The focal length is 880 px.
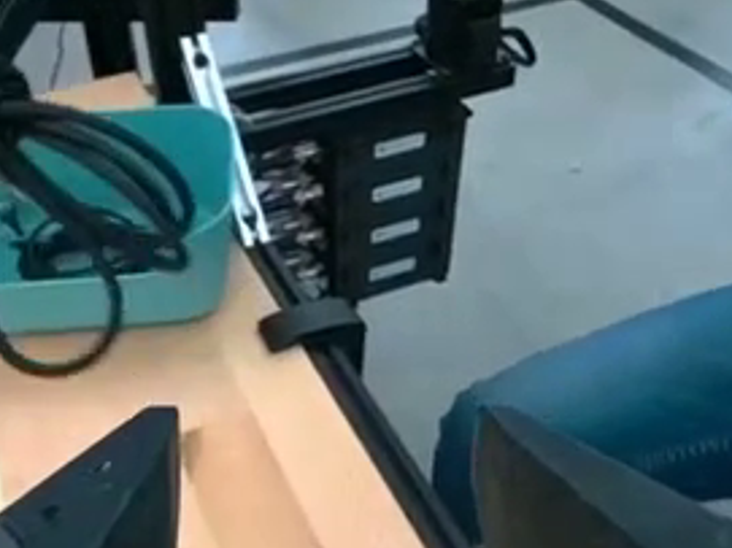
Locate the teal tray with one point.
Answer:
(163, 260)

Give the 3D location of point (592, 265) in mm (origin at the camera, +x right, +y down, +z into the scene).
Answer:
(455, -14, 1876)

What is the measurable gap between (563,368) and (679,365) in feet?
0.30

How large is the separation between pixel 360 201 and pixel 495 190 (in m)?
1.38

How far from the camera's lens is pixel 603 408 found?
745 millimetres

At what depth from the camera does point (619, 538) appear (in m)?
0.07

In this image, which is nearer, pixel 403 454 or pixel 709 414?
pixel 403 454

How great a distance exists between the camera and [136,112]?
56.5cm

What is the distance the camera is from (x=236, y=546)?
1.359 ft

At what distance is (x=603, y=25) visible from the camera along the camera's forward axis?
2.75 metres

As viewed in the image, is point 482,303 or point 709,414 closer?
point 709,414

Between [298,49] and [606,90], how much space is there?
2.901 ft

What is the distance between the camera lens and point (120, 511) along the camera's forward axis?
0.07 meters

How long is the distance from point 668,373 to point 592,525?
70.9 centimetres

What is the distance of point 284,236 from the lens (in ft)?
2.46

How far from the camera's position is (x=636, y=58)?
259.3 cm

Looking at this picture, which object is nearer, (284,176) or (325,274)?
(284,176)

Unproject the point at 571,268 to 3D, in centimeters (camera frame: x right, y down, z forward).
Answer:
(41.0, -0.9, 186.7)
